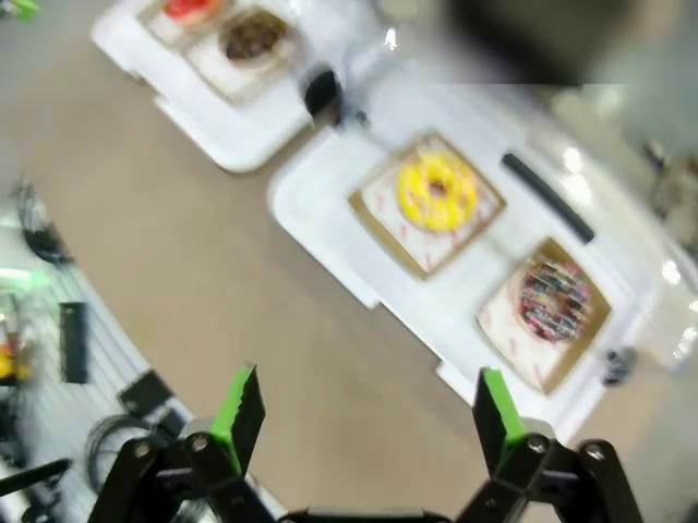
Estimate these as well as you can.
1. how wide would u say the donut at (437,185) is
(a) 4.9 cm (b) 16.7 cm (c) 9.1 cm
c
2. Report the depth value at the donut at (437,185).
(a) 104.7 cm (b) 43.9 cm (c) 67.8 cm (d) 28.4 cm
b
